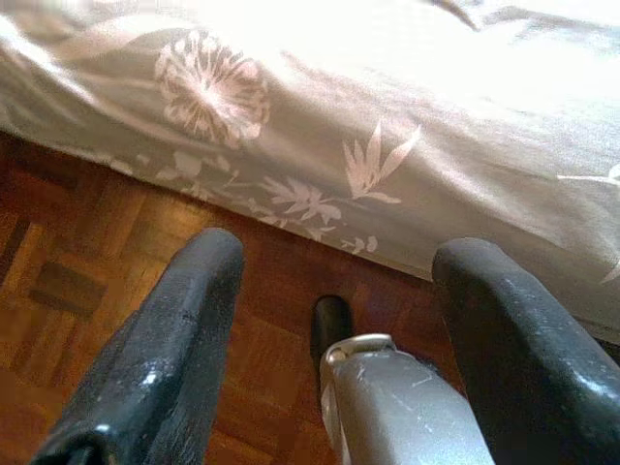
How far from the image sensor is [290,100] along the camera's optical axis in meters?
0.272

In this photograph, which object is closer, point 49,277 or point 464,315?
point 464,315

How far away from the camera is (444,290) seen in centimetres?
10.0

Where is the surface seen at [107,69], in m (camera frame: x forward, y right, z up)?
(0.295, -0.152, 0.124)

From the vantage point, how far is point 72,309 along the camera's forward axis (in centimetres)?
71.1

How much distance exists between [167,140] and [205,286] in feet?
0.971

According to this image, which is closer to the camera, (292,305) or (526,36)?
(526,36)

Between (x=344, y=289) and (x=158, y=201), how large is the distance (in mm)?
376

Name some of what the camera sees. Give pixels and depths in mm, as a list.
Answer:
- grey floral bedspread (408,145): 263 mm

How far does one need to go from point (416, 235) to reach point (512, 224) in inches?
3.18

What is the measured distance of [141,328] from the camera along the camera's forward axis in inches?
2.36

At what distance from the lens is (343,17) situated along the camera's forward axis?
0.263 m

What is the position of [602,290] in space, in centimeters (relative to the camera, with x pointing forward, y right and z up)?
(28.1, 21.6, -4.2)

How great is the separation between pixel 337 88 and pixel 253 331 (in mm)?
530

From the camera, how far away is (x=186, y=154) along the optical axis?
0.347 m

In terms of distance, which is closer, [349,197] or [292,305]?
[349,197]

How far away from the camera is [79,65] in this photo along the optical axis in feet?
0.977

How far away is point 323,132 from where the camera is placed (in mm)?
276
